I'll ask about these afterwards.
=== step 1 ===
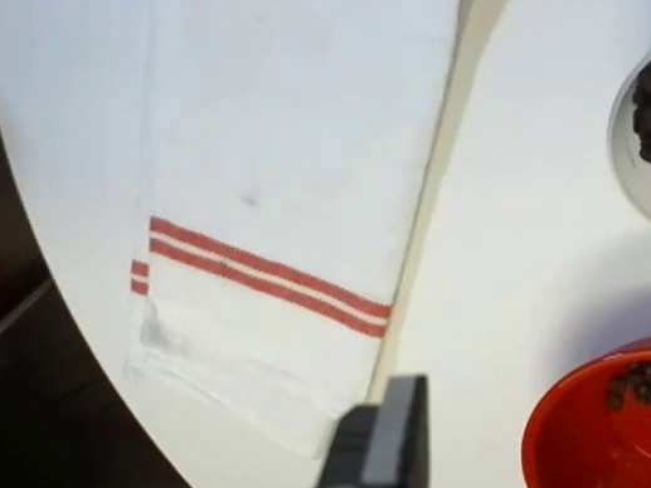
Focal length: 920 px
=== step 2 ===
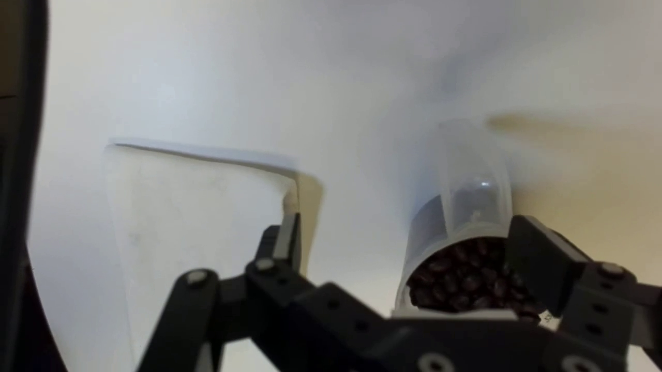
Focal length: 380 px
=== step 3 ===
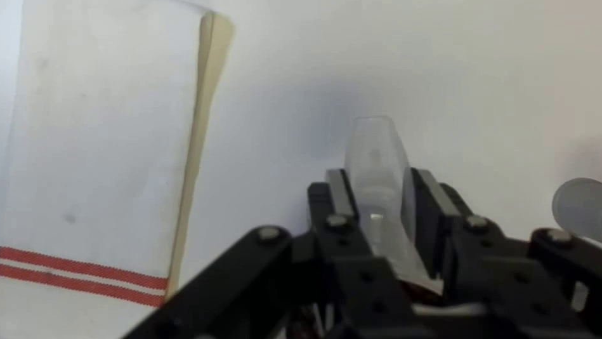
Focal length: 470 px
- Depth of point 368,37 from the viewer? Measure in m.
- 0.363 m
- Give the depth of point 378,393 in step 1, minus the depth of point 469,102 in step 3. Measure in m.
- 0.183 m
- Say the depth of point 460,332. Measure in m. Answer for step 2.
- 0.091 m
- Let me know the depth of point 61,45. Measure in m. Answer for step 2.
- 0.260 m
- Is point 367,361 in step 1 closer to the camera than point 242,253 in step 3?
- no
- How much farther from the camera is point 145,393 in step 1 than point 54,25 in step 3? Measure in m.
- 0.287 m
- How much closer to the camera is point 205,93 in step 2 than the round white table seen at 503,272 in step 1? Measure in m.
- 0.216 m
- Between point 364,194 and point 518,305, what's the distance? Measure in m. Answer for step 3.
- 0.073 m
